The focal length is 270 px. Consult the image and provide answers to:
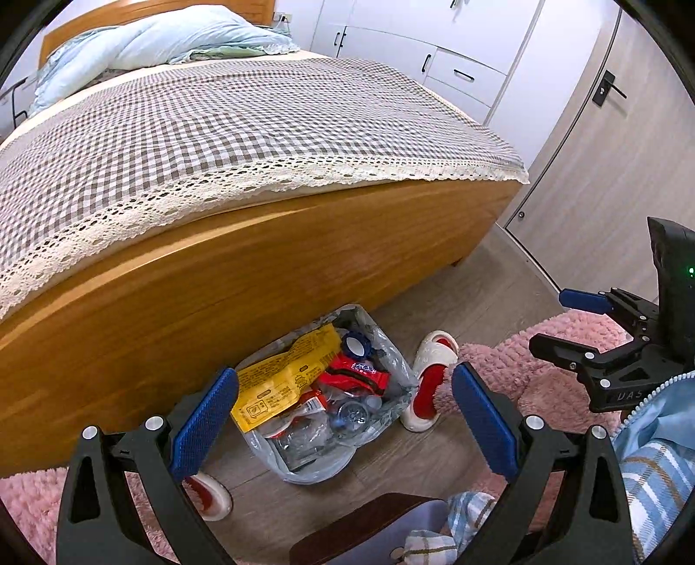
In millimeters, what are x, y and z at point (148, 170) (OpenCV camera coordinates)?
(-162, -101, 161)

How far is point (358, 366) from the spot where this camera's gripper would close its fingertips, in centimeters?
29.7

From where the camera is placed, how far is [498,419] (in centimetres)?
7.2

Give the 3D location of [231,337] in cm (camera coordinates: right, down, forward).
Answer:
(-13.7, 5.4, 30.2)

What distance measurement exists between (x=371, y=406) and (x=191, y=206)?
36.2 centimetres

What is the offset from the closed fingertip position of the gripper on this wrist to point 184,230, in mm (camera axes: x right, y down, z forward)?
(-122, -82, 45)

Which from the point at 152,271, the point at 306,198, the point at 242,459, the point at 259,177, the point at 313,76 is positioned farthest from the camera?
the point at 313,76

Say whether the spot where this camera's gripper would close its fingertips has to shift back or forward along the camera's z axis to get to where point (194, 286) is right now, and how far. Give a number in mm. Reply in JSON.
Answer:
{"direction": "forward", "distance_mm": 71}

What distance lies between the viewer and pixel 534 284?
0.988 m

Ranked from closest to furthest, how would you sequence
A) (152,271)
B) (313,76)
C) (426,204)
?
(152,271), (426,204), (313,76)

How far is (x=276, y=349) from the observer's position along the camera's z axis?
38.4cm

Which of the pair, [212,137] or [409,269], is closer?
[212,137]

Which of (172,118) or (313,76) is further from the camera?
(313,76)

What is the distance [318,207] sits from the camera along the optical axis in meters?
0.232

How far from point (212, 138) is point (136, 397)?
1.070ft

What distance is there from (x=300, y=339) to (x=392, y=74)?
2.965 ft

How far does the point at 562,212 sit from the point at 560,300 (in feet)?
3.438

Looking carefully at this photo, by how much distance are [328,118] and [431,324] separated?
23.23 inches

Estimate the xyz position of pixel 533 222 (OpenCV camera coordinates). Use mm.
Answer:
(882, -324, 988)

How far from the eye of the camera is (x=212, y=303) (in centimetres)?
23.3

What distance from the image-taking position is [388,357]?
42.6 cm

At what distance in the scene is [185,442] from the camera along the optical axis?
0.211ft

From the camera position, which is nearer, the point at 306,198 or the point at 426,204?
the point at 306,198

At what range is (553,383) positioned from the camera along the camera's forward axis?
25.1 cm

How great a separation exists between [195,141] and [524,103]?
129.3 cm

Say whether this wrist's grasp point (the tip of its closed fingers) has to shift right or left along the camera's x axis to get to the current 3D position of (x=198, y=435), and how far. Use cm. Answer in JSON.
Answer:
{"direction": "left", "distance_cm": 5.1}

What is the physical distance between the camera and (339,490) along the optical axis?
0.427 m
